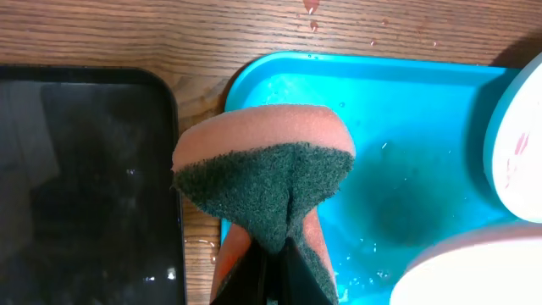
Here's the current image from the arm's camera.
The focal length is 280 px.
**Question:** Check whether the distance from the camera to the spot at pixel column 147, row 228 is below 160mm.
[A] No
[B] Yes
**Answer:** A

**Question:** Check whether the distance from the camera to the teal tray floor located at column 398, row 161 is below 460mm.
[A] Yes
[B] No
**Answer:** A

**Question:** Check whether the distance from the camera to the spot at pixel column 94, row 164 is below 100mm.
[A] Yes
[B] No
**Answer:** B

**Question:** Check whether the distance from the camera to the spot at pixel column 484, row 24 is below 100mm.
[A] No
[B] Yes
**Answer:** A

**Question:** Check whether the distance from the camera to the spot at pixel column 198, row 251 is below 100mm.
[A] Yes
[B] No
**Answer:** B

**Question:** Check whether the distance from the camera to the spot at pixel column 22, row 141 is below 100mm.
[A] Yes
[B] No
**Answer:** B

